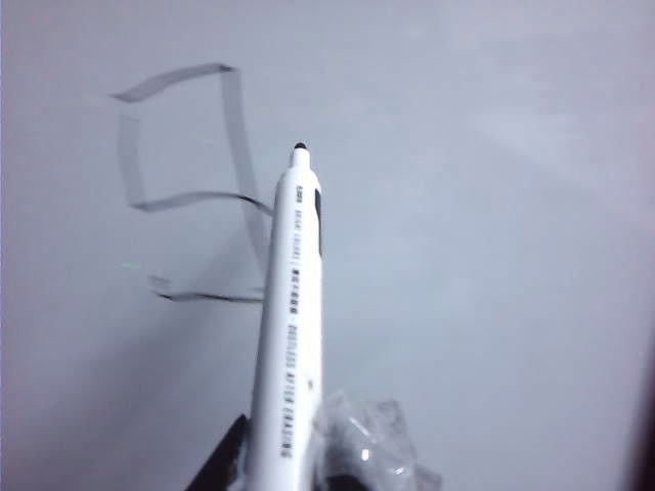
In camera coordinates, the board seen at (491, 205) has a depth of 0.261 metres.
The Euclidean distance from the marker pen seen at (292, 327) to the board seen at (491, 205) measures 0.190 metres.
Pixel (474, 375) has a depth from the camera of 0.314 metres.
